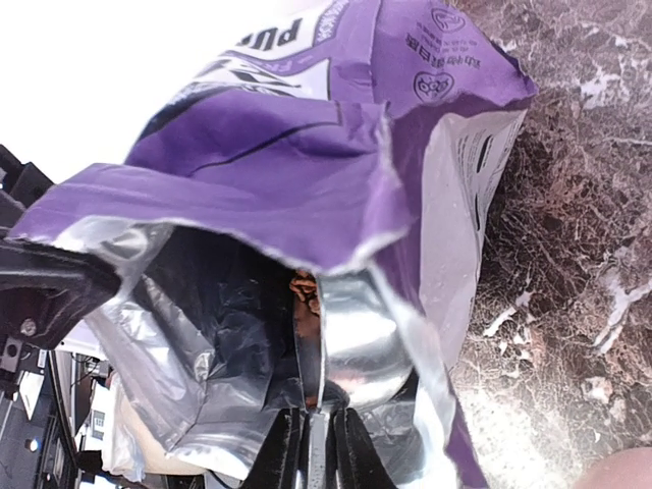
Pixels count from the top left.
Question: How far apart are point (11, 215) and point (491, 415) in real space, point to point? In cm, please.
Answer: The estimated distance from point (491, 415) to point (11, 215) is 23.9 cm.

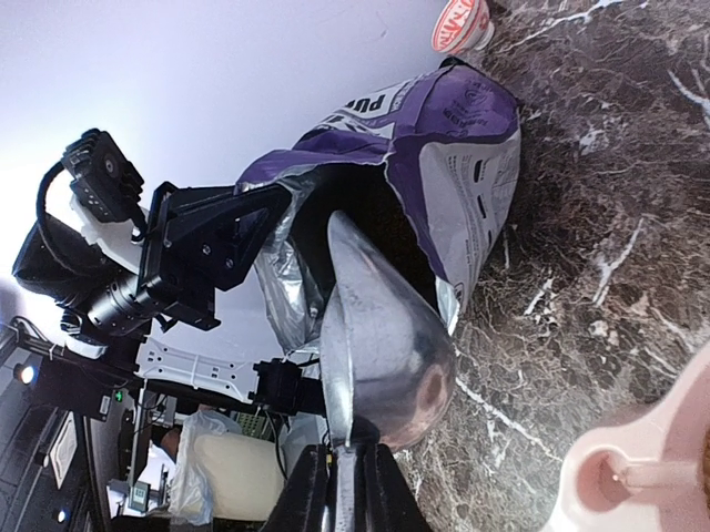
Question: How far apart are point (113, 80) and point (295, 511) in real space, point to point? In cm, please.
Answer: The estimated distance from point (295, 511) to point (113, 80) is 74.4 cm.

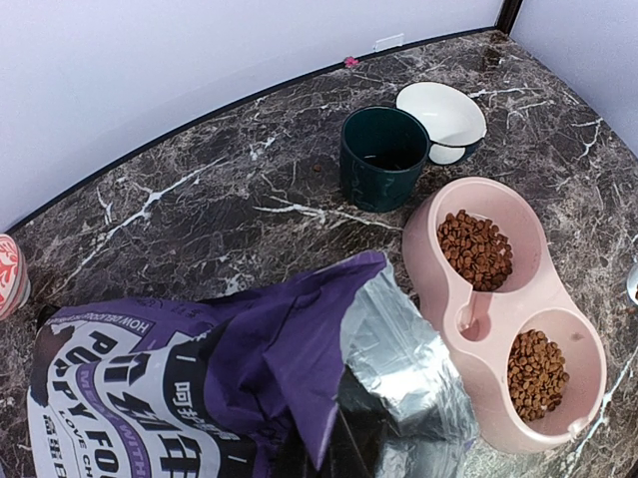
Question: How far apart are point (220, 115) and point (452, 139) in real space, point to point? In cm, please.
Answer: The estimated distance from point (452, 139) to point (220, 115) is 31.1 cm.

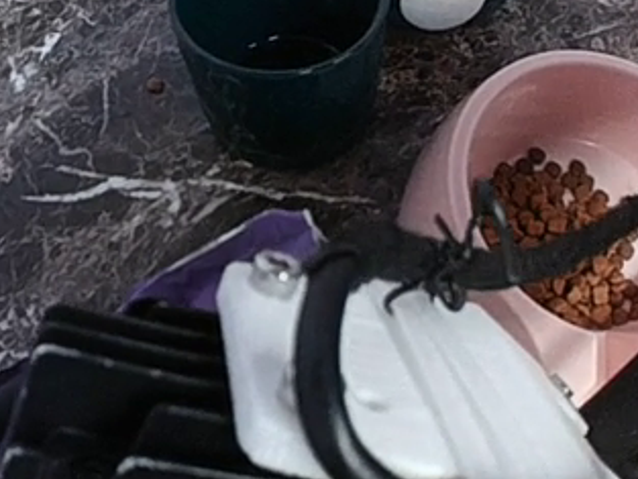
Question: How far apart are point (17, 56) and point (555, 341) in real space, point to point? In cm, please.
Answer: The estimated distance from point (555, 341) to point (17, 56) is 31.6 cm.

